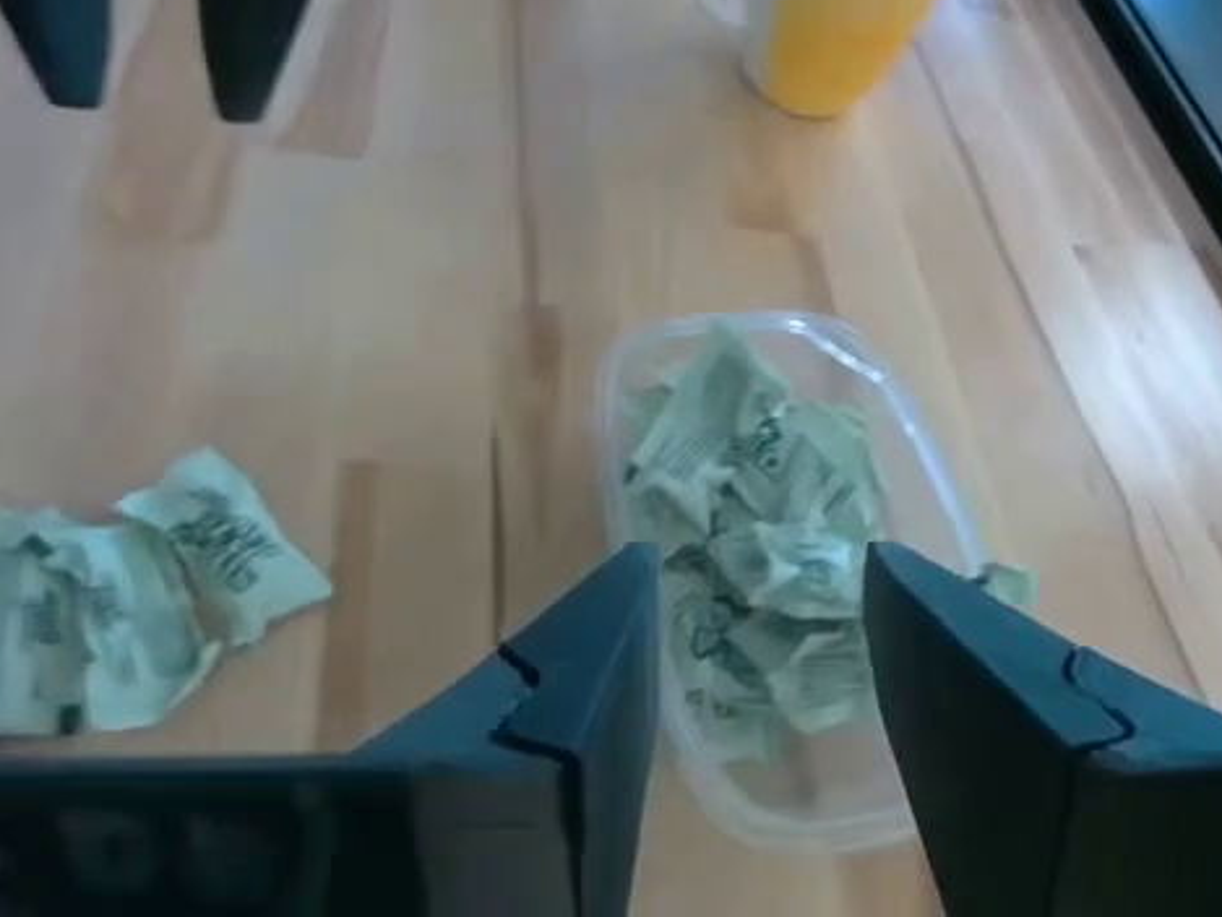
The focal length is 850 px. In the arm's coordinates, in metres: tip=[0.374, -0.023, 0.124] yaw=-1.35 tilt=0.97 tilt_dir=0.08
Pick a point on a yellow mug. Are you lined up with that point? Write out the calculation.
Yellow mug: pixel (824, 29)
Spot straight below the gripper: (638, 804)
Offset right in the picture ≈ 0.056 m
Offset up in the picture ≈ 0.288 m
Picture right, in the arm's axes = (cos(yaw), sin(yaw)) = (cos(-1.35), sin(-1.35)) = (0.219, -0.976)
Picture up, in the arm's axes = (-sin(yaw), cos(yaw)) = (0.976, 0.219)
Move = offset right × picture right + offset up × picture up = 0.056 × (0.219, -0.976) + 0.288 × (0.976, 0.219) = (0.293, 0.008) m
Target = tip + move = (0.374, -0.023) + (0.293, 0.008) = (0.667, -0.015) m
Distance to move = √(0.293² + 0.008²) = 0.293 m
Lined up (within 0.02 m)? 0.293 ≥ 0.02, so no
